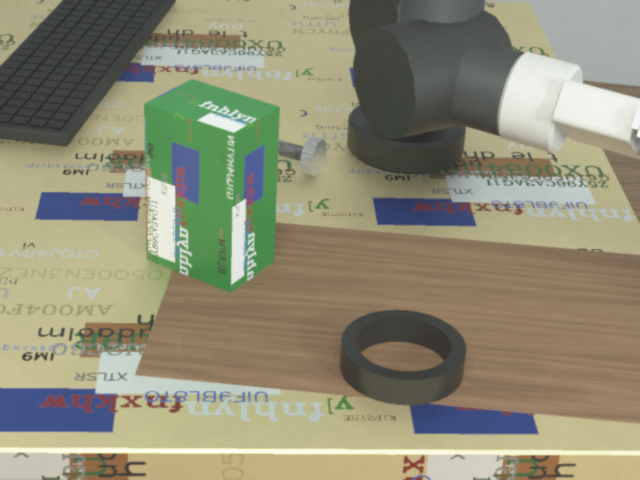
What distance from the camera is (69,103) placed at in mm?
1525

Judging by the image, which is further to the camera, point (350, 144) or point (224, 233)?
point (350, 144)

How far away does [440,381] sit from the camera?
1113mm

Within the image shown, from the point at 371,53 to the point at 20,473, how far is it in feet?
1.429

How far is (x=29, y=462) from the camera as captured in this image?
105.2 cm

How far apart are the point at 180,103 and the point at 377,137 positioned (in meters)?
0.295

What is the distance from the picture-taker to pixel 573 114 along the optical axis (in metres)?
1.107

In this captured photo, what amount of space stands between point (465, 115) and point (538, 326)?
7.72 inches

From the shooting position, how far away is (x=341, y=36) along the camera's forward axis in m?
1.772

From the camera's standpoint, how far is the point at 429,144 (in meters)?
1.442

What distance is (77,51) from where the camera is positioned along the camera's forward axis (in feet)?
5.407

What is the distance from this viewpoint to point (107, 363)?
3.756ft

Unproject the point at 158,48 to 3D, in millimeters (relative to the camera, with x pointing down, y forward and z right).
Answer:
(-228, 1711, -192)

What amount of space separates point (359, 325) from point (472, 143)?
1.379 ft

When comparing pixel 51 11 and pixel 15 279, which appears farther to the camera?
pixel 51 11

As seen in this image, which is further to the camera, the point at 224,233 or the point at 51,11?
the point at 51,11

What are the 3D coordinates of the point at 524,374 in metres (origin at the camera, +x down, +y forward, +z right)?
(0.109, 1.158, 0.165)
